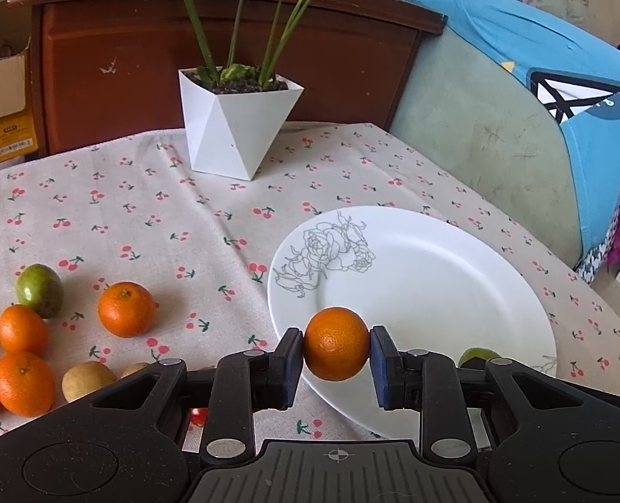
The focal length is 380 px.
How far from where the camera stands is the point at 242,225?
0.284 metres

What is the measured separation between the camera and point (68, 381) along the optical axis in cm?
14.1

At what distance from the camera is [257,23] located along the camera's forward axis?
323 millimetres

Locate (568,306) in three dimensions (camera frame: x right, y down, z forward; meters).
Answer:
(0.229, 0.051, 0.284)

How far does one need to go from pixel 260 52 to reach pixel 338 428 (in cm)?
34.4

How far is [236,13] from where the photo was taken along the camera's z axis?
0.301 metres

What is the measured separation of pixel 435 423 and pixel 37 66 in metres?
0.371

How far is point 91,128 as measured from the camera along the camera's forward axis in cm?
30.8

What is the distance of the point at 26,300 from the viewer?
0.546ft

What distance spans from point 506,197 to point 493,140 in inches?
2.83

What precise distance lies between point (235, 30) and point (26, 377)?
0.970 ft

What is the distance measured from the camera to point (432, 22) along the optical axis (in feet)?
1.344

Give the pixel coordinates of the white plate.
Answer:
[441, 280]

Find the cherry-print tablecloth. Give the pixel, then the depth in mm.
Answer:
(133, 208), 274 mm

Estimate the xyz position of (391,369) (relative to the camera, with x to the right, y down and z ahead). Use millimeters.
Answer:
(23, 35, 107)

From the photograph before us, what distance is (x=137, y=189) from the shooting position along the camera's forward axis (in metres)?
0.294

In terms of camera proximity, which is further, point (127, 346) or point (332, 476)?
point (127, 346)

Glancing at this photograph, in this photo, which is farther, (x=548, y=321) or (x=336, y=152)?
(x=336, y=152)

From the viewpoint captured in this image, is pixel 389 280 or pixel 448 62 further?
pixel 448 62
